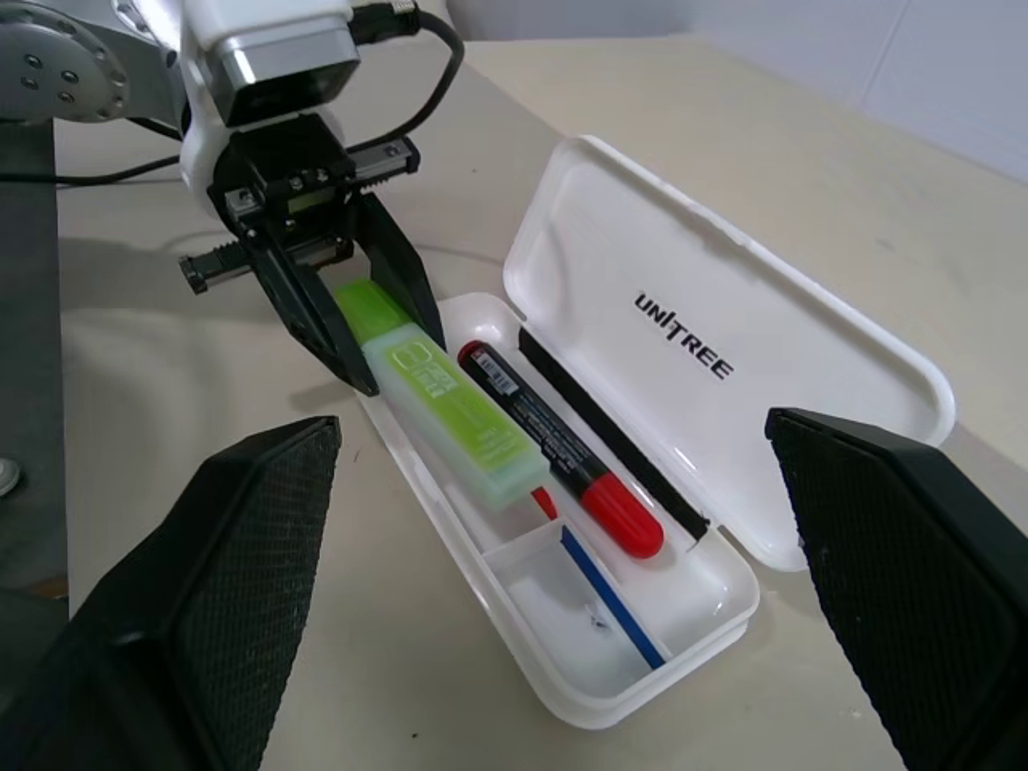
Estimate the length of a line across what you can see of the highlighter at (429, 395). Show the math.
Physical size ≈ 2.6 cm
Endpoints: (405, 420), (457, 368)
Size in pixels = √((457 - 405)² + (420 - 368)²) = 74 px
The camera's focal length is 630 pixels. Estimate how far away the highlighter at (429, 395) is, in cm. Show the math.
Depth = focal length × physical size / size in pixels = 630 × 2.6 / 74 = 22.1 cm
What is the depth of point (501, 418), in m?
0.216
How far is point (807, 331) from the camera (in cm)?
20.7
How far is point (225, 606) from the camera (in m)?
0.063
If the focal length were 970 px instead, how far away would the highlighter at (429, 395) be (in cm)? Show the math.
Depth = focal length × physical size / size in pixels = 970 × 2.6 / 74 = 34.1 cm
